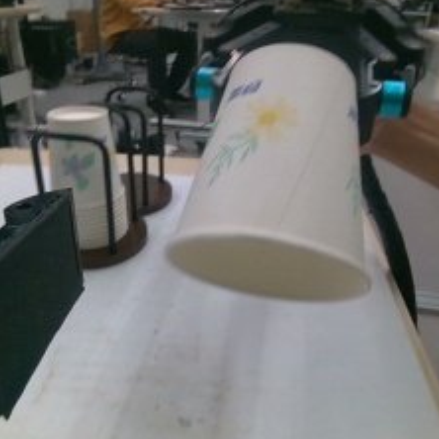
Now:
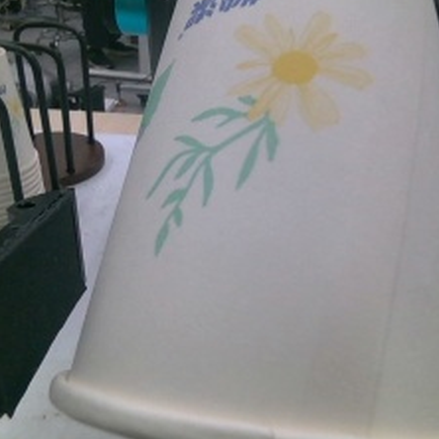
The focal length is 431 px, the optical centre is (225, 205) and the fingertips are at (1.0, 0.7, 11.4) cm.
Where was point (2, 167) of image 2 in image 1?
[101, 196]
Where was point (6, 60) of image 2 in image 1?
[107, 118]
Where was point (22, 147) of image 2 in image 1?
[115, 182]
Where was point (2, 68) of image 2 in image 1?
[105, 123]
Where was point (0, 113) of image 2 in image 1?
[104, 156]
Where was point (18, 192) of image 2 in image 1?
[111, 217]
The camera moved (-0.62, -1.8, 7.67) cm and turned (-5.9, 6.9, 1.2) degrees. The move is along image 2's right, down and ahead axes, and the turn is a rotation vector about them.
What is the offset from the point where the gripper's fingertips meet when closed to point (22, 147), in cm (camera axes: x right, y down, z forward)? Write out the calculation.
Same point in image 1: (115, 182)
Lens distortion: small
With the camera's turn undone = (115, 182) rotated by (5.9, -6.9, -1.2) degrees = (55, 138)
Shift in x = 55 - 22 = 33 px
Pixels from centre = 55 - 225 = -170 px
Depth = (focal length * move right - pixels from centre * move ahead) / shift = (431 * (-0.62) - (-170) * 7.67) / 33 = (-267.22 - (-1303.9)) / 33 = 1036.68 / 33 = 31.4 cm
Right of the camera = (x - centre x) * depth / focal length = (22 - 225) * 31.4 / 431 = -14.8 cm
Down from the camera = (y - centre y) * depth / focal length = (147 - 205) * 31.4 / 431 = -4.2 cm
From the fingertips = (right, down, depth) - fingertips = (-14.8, -4.2, 31.4) - (1.0, 0.7, 11.4) = (-15.8, -4.9, 20.0) cm
Between the fingers? no
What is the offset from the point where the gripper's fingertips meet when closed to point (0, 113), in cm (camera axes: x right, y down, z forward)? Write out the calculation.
Same point in image 1: (104, 156)
Lens distortion: small
With the camera's turn undone = (104, 156) rotated by (5.9, -6.9, -1.2) degrees = (41, 110)
Shift in x = 41 - 0 = 41 px
Pixels from centre = 41 - 225 = -184 px
Depth = (focal length * move right - pixels from centre * move ahead) / shift = (431 * (-0.62) - (-184) * 7.67) / 41 = (-267.22 - (-1411.28)) / 41 = 1144.06 / 41 = 27.9 cm
Right of the camera = (x - centre x) * depth / focal length = (0 - 225) * 27.9 / 431 = -14.6 cm
Down from the camera = (y - centre y) * depth / focal length = (113 - 205) * 27.9 / 431 = -6.0 cm
From the fingertips = (right, down, depth) - fingertips = (-14.6, -6.0, 27.9) - (1.0, 0.7, 11.4) = (-15.6, -6.7, 16.5) cm
Between the fingers? no
